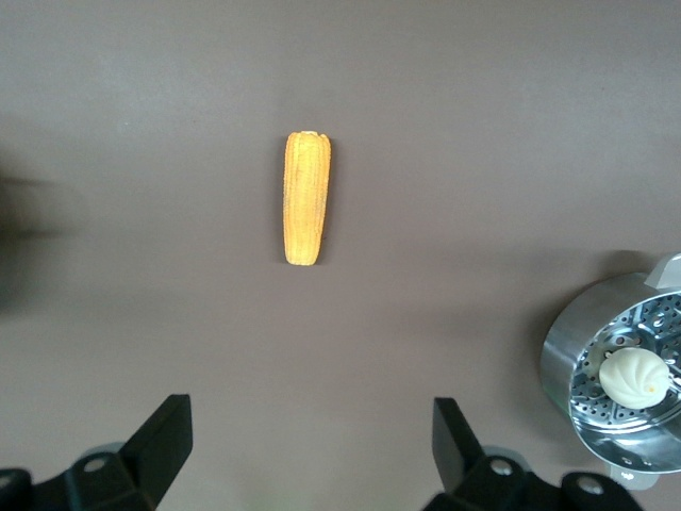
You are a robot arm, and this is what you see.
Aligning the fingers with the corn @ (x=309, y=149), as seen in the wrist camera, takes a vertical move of 14.2 cm up.
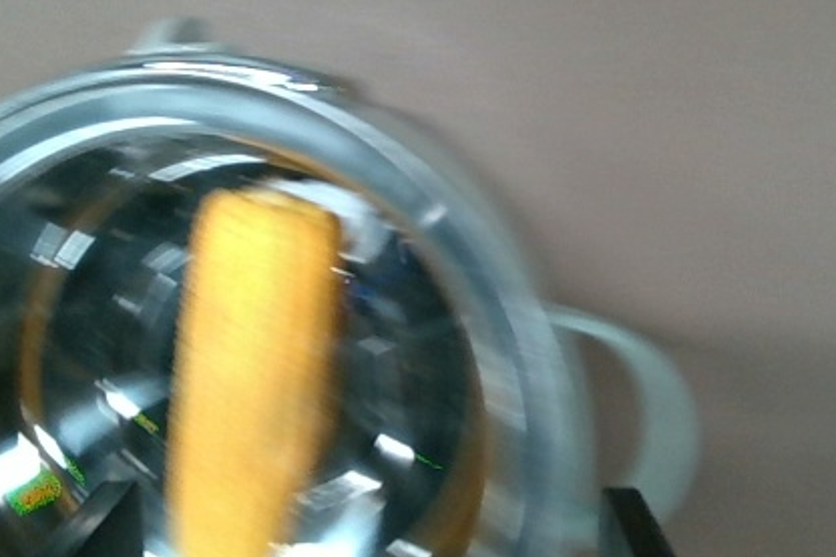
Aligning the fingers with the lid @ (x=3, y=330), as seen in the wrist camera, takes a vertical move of 0.5 cm up.
